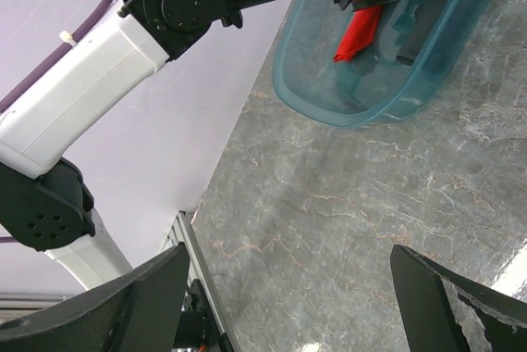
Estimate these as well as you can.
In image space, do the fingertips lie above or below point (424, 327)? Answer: above
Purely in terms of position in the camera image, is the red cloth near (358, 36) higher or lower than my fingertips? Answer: higher
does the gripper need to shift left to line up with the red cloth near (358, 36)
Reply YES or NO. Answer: NO
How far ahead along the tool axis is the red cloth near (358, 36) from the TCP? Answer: 36.4 centimetres
